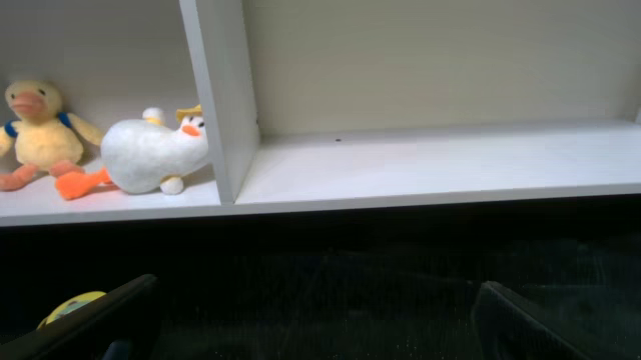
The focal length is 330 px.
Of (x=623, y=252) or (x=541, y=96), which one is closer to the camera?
(x=623, y=252)

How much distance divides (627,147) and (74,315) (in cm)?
51.7

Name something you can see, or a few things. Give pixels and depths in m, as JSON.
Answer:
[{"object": "shelf", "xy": [421, 164], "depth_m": 0.366}]

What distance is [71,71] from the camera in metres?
0.40

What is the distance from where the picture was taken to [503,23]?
0.41 meters

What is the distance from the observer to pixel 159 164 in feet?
1.04

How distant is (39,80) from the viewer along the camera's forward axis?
39.7 cm

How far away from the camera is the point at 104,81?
1.335 feet

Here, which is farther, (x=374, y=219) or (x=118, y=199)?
(x=374, y=219)

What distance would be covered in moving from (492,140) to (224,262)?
1.183 ft

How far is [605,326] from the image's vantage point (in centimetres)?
27.0

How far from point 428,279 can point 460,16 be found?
317 mm

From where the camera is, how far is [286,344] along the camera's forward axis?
27.7 cm

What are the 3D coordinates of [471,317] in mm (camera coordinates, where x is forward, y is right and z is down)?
(287, 134, 119)

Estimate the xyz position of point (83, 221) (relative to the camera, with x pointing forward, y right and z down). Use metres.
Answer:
(0.319, -0.231, 0.038)

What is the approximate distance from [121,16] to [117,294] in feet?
1.34

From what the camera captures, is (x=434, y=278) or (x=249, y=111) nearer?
(x=434, y=278)

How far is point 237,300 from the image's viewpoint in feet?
1.07
